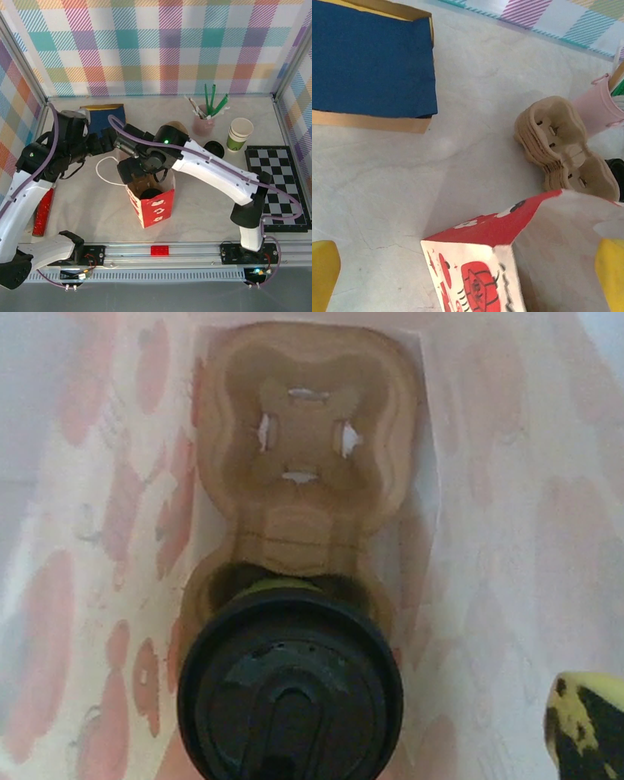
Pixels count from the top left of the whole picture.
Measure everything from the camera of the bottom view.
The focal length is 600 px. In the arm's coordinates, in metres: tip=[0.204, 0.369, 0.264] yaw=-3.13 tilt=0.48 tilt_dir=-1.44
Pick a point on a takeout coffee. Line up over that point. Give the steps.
Takeout coffee: at (292, 713)
Going straight down, the gripper lands at: (274, 557)
Offset right in the image ~ 0.007 m
Offset up in the image ~ -0.048 m
Image right, in the arm's axes = (cos(yaw), sin(yaw)) = (cos(-3.13), sin(-3.13)) = (-1.000, -0.012)
Image up, in the arm's axes = (-sin(yaw), cos(yaw)) = (0.012, -1.000)
Move = offset right * image right + offset up * image up = 0.007 * (-1.000, -0.012) + (-0.048) * (0.012, -1.000) = (-0.008, 0.048) m
Goal = tip + move = (0.204, 0.369) + (-0.008, 0.048) = (0.196, 0.417) m
Length of the move = sqrt((-0.008)**2 + 0.048**2) = 0.049 m
Lined up before the move (within 0.02 m)? 0.049 >= 0.02, so no
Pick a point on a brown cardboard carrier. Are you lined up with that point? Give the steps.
Brown cardboard carrier: at (301, 439)
Going straight down, the gripper lands at: (274, 557)
Offset right in the image ~ 0.015 m
Offset up in the image ~ 0.062 m
Image right, in the arm's axes = (cos(yaw), sin(yaw)) = (cos(-3.13), sin(-3.13)) = (-1.000, -0.012)
Image up, in the arm's axes = (-sin(yaw), cos(yaw)) = (0.012, -1.000)
Move = offset right * image right + offset up * image up = 0.015 * (-1.000, -0.012) + 0.062 * (0.012, -1.000) = (-0.014, -0.062) m
Goal = tip + move = (0.204, 0.369) + (-0.014, -0.062) = (0.190, 0.307) m
Length of the move = sqrt((-0.014)**2 + (-0.062)**2) = 0.064 m
Lined up (within 0.02 m)? 0.064 >= 0.02, so no
